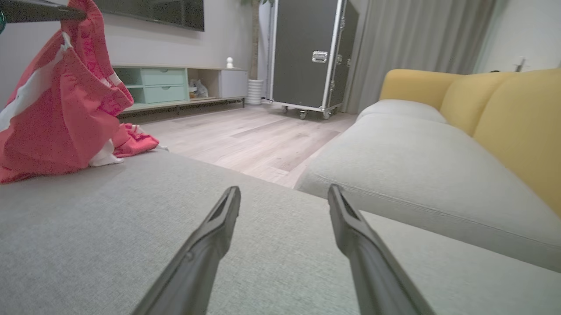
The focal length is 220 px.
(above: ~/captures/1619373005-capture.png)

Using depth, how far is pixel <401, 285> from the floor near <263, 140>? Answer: I get 177.7 cm.
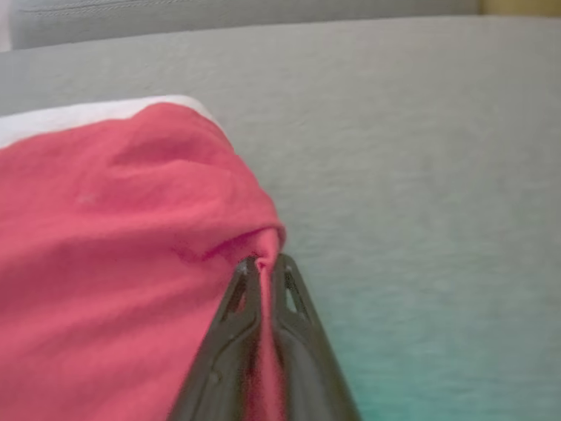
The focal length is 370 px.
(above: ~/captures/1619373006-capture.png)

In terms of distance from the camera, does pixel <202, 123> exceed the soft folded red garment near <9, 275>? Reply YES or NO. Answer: YES
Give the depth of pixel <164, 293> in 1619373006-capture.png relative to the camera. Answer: Around 12.6 cm.
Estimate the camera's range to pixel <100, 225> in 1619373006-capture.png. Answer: Maybe 13.7 cm.
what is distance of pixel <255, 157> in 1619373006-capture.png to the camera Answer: About 18.4 cm from the camera.
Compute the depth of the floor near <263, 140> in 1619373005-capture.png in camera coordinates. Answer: About 179.9 cm from the camera.
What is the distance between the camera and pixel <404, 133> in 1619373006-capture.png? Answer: 19.4 cm.
